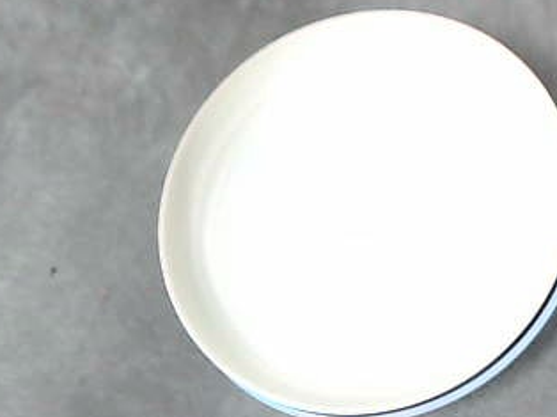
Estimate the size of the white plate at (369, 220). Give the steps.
Physical size ≈ 20.2 cm
Edges: (217, 365), (521, 61)
Apparent size = √((521 − 217)² + (365 − 61)²) = 430 px
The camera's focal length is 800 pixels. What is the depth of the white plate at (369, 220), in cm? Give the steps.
Depth = focal length × physical size ÷ apparent size = 800 × 20.2 ÷ 430 = 37.6 cm
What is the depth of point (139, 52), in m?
0.51
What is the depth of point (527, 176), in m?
0.37
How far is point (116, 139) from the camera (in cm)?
48.5
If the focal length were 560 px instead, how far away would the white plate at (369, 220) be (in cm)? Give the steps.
Depth = focal length × physical size ÷ apparent size = 560 × 20.2 ÷ 430 = 26.3 cm
